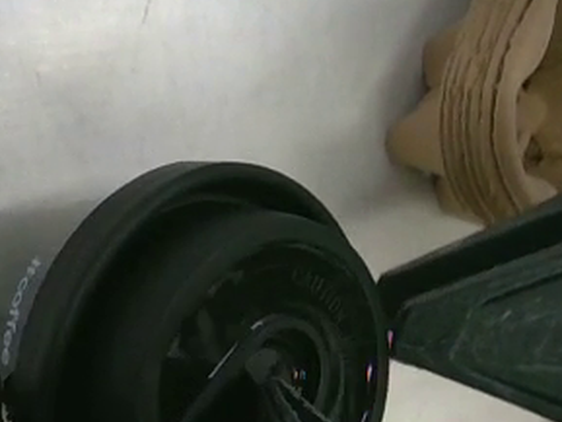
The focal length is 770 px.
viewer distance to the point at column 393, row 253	32 cm.
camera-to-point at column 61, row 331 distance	12 cm.
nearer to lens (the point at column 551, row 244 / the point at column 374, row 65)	The point at column 551, row 244.
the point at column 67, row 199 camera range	22 cm.
